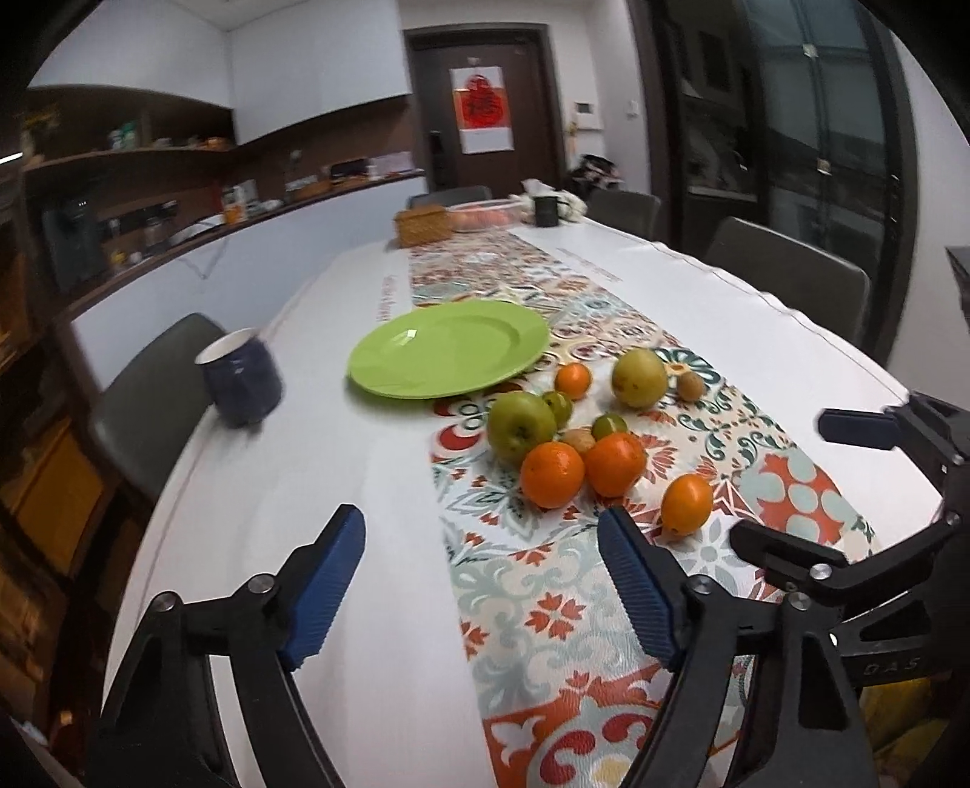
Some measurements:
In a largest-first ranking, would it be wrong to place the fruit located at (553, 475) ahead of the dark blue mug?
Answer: yes
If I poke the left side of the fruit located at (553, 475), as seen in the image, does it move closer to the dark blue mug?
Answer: no
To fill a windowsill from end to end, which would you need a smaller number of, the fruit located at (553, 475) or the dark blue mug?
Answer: the dark blue mug
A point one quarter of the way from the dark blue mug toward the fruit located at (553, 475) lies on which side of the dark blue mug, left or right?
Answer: right
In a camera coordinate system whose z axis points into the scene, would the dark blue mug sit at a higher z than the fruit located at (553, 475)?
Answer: yes
